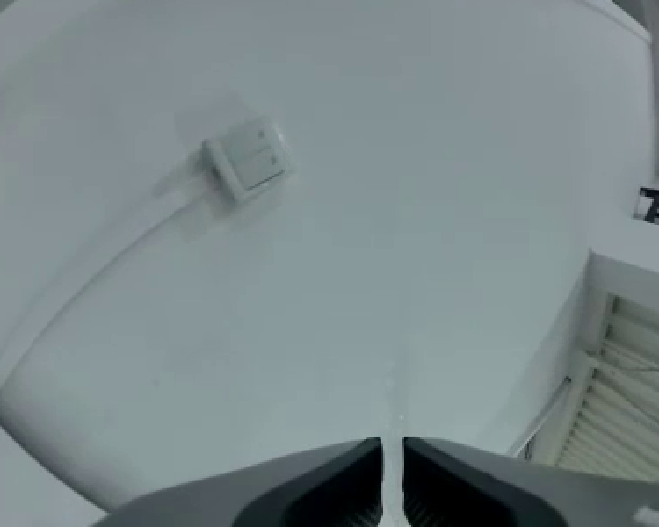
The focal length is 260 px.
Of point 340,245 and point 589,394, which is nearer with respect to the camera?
point 340,245

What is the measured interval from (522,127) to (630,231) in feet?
3.564

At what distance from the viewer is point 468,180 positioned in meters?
0.518

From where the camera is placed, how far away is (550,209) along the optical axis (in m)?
0.678

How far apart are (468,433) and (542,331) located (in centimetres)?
55.1

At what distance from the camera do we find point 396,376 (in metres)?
0.570

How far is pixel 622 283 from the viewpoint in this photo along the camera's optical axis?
0.764 meters

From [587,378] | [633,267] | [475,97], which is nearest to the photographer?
[475,97]

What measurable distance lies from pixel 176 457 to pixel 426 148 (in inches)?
29.21

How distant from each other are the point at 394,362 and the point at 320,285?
266mm

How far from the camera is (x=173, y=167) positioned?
1.112 feet

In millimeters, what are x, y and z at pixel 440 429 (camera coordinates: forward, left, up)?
(719, -352, -556)

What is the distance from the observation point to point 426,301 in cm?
55.3

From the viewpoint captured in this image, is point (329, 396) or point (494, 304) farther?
point (494, 304)

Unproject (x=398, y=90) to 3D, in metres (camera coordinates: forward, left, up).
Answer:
(0.419, -0.102, 0.302)

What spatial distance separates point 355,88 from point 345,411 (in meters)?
0.623

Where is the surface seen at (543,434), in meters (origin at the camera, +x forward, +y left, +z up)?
(1.829, -2.224, -1.799)

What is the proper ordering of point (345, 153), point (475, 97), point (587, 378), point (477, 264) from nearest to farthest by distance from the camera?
1. point (345, 153)
2. point (475, 97)
3. point (477, 264)
4. point (587, 378)

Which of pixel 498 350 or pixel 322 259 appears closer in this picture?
pixel 322 259

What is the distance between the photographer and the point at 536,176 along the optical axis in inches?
23.99

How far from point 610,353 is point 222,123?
234.7cm

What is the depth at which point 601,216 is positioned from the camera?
89.4 centimetres

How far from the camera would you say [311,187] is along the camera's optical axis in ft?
1.353
